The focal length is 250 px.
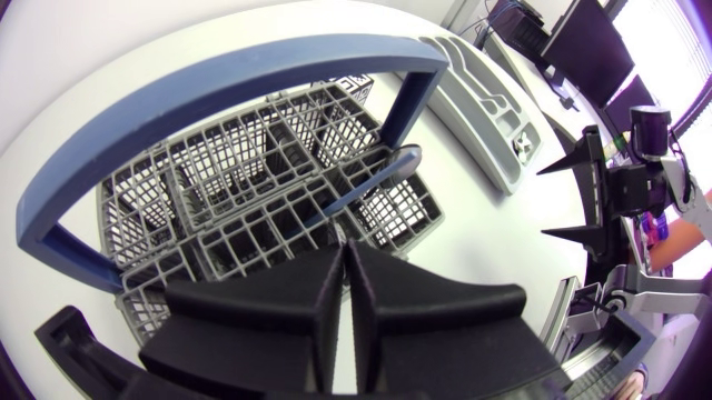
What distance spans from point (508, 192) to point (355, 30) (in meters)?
0.47

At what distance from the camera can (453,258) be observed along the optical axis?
0.29m

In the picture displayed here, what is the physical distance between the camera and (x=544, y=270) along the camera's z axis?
32.9 cm

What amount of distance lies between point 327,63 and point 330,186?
97 millimetres

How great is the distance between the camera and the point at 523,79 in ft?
2.44

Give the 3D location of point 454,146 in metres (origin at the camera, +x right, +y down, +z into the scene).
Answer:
(0.185, -0.060, 0.396)

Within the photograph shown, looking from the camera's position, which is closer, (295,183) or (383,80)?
(295,183)

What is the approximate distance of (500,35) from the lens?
0.92m

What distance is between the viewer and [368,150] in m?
0.18

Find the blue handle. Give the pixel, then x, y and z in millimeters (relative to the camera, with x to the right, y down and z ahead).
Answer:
[223,100], at (-32, -21, 58)

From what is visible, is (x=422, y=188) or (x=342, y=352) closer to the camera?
(x=422, y=188)

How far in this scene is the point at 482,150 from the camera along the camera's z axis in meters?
0.36

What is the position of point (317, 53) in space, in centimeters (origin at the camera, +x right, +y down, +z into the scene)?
(-0.8, -3.9, 6.9)

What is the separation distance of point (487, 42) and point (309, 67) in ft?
4.58

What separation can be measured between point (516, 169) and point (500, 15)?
1048mm

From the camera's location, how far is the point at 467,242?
313 millimetres

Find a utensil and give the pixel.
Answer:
(388, 168)

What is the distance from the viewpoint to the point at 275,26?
0.44 m

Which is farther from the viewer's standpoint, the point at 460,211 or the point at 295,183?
the point at 460,211
